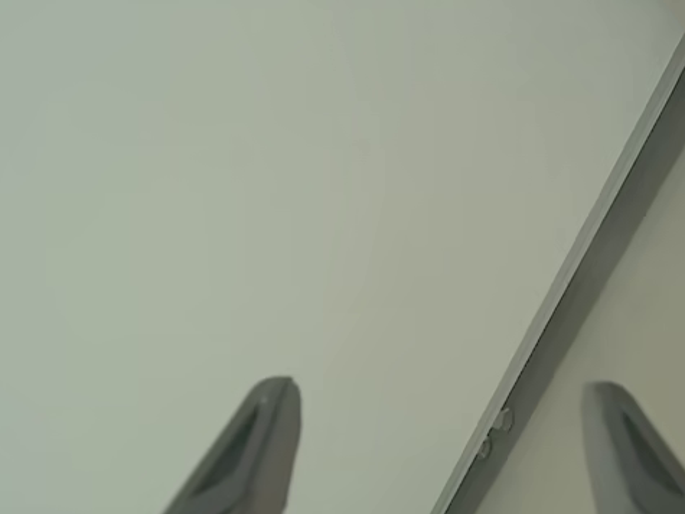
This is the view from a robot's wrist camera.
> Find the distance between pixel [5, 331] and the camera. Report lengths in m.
Close to 0.806 m.
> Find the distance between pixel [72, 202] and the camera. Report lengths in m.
Close to 0.756 m.
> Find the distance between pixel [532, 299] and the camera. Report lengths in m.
Close to 0.845 m.
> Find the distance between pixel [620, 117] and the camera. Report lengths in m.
Close to 0.761 m.
